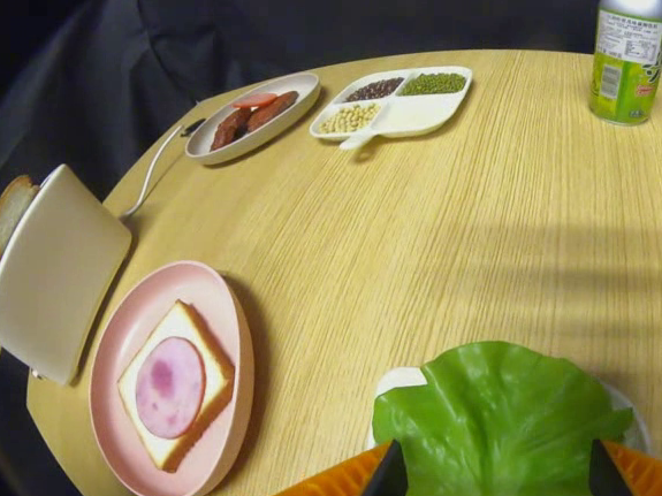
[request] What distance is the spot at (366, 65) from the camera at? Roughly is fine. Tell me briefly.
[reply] The spot at (366, 65) appears at a camera distance of 0.54 meters.
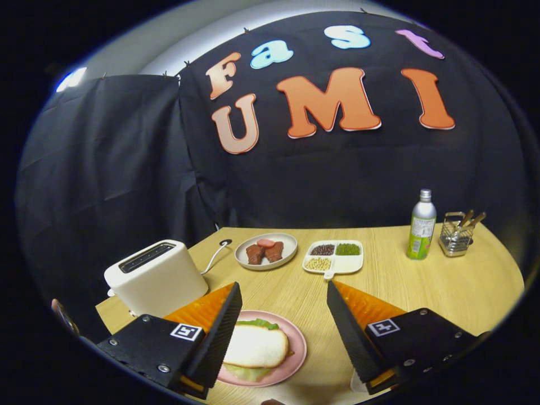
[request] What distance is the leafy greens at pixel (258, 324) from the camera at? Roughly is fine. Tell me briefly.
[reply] The leafy greens at pixel (258, 324) appears at a camera distance of 0.24 meters.
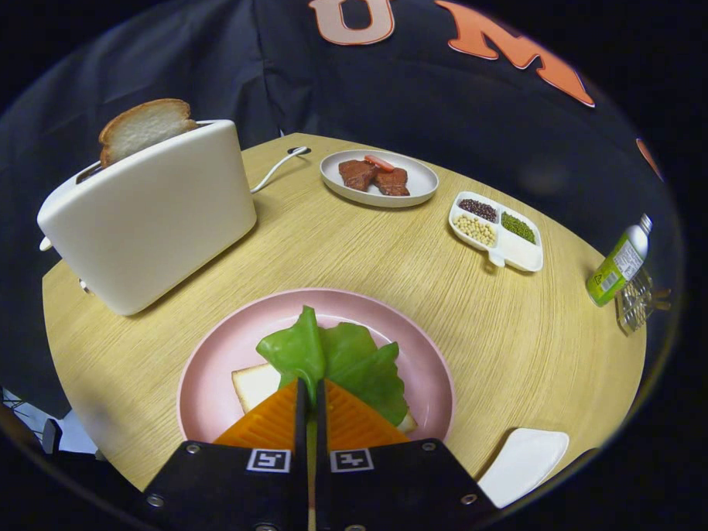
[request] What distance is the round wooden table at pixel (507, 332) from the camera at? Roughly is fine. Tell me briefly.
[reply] The round wooden table at pixel (507, 332) appears at a camera distance of 0.23 meters.
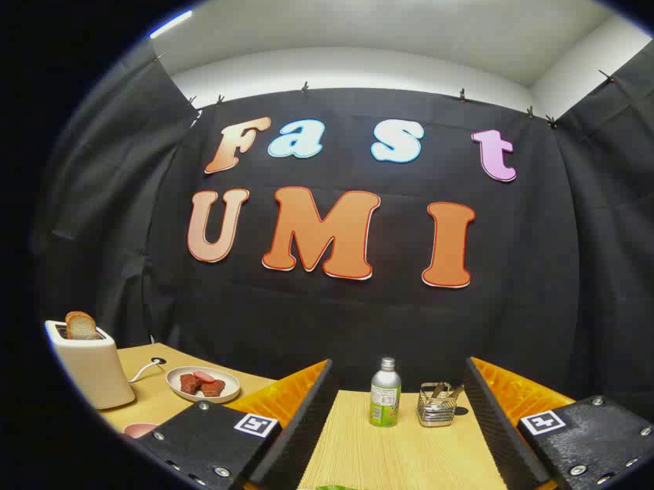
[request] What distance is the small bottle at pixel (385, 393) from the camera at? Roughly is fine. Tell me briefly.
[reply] The small bottle at pixel (385, 393) appears at a camera distance of 0.39 meters.
